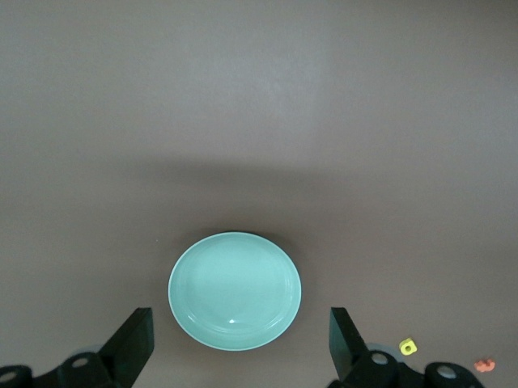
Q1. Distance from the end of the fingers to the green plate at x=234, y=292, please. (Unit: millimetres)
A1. 336 millimeters

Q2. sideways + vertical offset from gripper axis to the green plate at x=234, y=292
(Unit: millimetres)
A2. left by 32 millimeters / down by 113 millimeters

